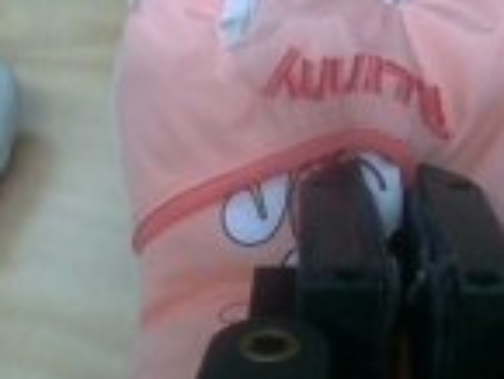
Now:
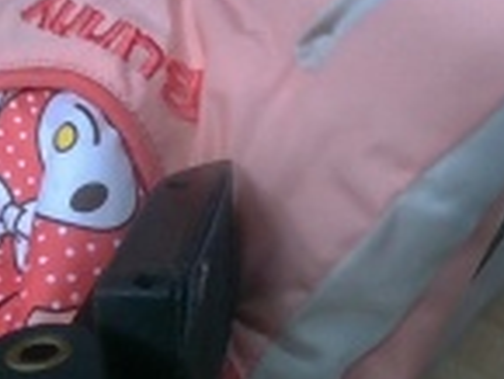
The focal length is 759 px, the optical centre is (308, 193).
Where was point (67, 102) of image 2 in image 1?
moved
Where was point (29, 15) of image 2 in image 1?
moved
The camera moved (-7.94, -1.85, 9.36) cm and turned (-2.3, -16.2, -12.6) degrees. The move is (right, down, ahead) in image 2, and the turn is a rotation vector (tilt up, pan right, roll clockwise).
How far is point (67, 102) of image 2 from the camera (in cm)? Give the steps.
In image 1: it moved, so can't triangulate
Depth ≈ 8.8 cm
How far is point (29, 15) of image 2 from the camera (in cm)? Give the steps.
In image 1: it moved, so can't triangulate
Depth ≈ 9.5 cm
